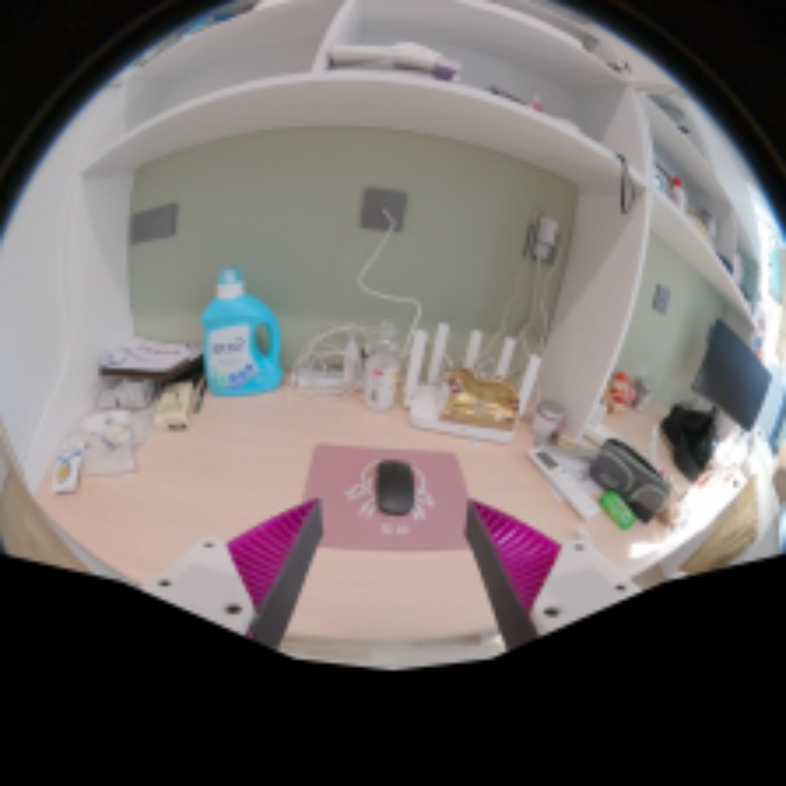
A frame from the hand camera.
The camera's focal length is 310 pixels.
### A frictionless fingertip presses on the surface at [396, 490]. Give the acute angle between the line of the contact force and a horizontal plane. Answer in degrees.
84°

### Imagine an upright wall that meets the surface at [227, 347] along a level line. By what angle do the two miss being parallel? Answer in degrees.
3°

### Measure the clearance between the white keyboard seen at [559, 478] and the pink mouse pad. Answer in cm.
15.5 cm

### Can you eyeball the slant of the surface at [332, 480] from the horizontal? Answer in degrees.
0°

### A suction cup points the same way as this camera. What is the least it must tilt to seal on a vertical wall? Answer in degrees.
31°

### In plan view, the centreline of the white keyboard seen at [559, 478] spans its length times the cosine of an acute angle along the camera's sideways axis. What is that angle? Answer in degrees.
67°

